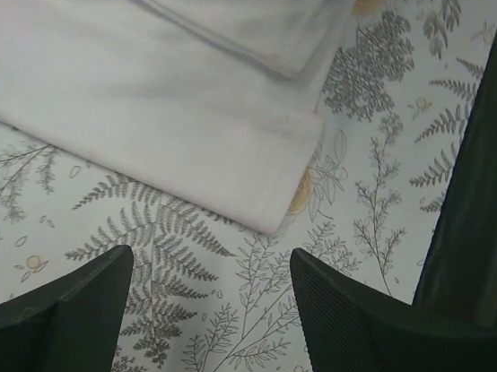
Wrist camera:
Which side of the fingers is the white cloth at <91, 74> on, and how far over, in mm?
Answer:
72 millimetres left
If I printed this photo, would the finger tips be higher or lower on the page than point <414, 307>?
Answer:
higher
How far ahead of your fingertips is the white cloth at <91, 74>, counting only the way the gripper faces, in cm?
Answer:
around 11.8 centimetres
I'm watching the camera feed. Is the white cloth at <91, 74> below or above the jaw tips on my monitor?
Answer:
above
